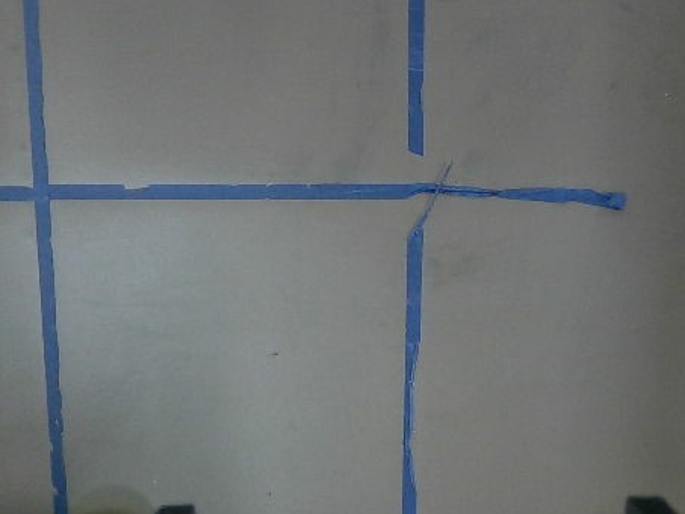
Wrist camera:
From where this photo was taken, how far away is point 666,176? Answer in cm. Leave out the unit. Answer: 44.8
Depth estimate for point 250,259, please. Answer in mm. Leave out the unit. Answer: 462
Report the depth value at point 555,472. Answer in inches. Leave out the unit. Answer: 18.9
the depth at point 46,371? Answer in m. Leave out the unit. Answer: 0.476
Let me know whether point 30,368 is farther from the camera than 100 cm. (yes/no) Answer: No
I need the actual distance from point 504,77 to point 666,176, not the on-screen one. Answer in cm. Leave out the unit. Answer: 12.2
